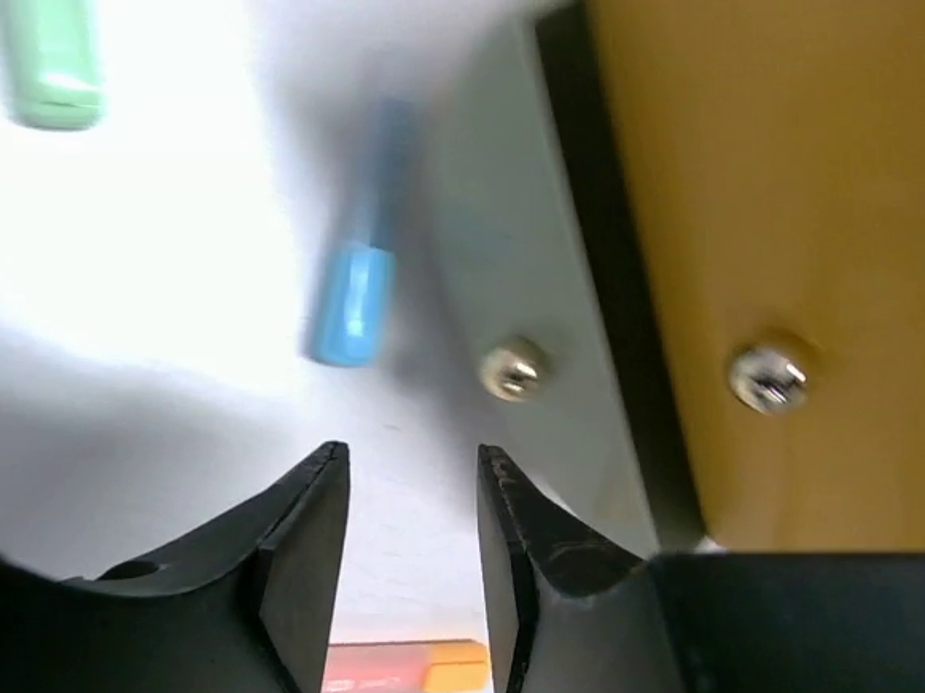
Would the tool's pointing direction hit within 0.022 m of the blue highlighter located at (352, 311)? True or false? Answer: false
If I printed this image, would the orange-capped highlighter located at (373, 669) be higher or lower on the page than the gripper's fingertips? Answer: lower
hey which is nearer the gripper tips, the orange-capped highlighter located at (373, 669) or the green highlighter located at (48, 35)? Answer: green highlighter
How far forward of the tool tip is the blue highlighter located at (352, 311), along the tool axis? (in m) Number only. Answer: 0.086
